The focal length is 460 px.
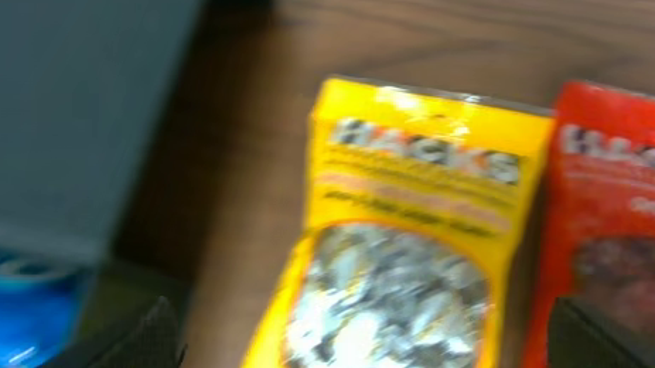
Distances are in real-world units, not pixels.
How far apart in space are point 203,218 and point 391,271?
0.106 m

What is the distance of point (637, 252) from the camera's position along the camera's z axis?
0.605 feet

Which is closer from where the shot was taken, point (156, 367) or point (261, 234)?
point (156, 367)

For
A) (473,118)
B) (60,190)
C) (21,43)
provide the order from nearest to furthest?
(60,190)
(21,43)
(473,118)

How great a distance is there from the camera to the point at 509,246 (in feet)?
0.647

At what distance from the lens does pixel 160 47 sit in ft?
0.597

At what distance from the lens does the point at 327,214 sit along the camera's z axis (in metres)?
0.206

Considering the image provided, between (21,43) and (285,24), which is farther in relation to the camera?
(285,24)

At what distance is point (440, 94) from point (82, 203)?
0.552ft

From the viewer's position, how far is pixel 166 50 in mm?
181

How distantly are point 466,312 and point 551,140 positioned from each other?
0.092 metres

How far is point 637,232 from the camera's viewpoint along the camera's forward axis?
0.187 meters

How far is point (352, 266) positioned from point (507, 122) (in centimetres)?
10.3

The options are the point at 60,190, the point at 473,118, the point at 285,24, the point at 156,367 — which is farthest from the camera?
the point at 285,24

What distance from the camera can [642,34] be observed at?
0.246 m

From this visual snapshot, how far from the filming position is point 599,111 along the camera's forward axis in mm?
208

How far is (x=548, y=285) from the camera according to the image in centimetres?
19.3

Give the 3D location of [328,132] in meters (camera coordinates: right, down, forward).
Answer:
(0.001, -0.025, 0.225)

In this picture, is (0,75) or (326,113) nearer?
(0,75)

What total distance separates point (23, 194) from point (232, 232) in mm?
96

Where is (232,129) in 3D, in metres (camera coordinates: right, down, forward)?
(-0.053, -0.031, 0.259)

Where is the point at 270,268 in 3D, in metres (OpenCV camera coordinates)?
(-0.028, 0.042, 0.232)

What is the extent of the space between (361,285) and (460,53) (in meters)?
0.146
